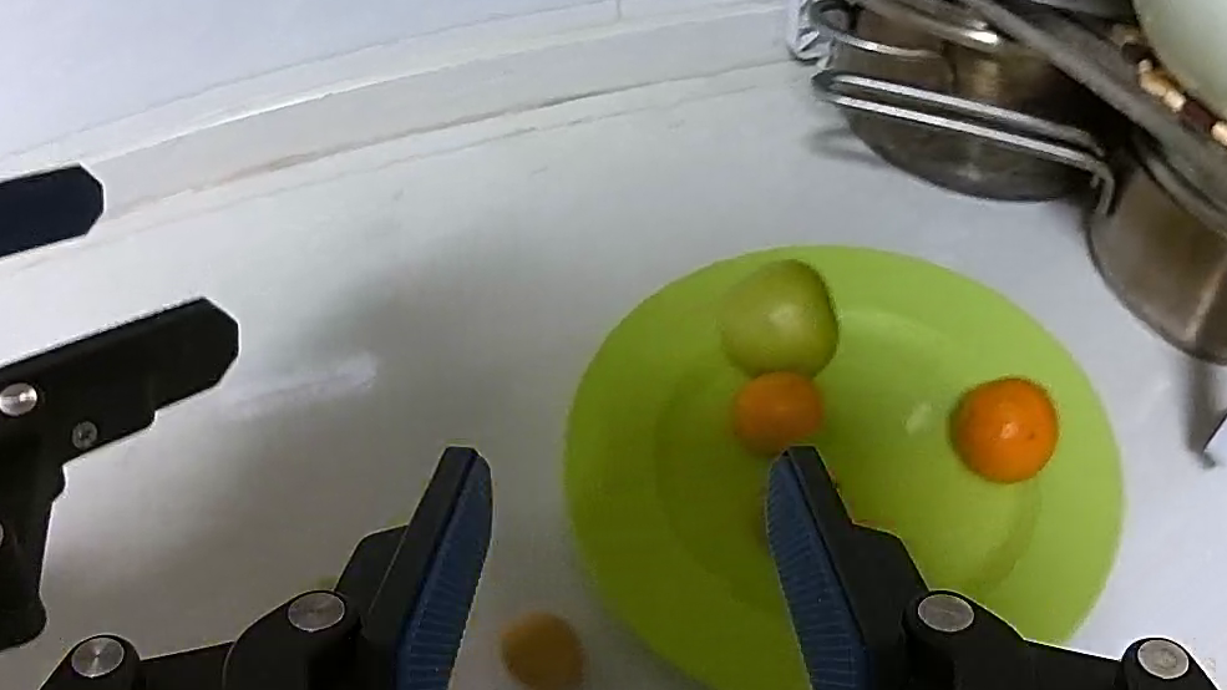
Would nudging the green fruit at column 780, row 321 leftward in the camera's view give it more room from the small orange fruit at column 1002, row 422?
Options: no | yes
yes
In standard pixel coordinates, does the green fruit at column 780, row 321 have a smaller x-coordinate than the small orange fruit at column 1002, row 422?
Options: no | yes
yes
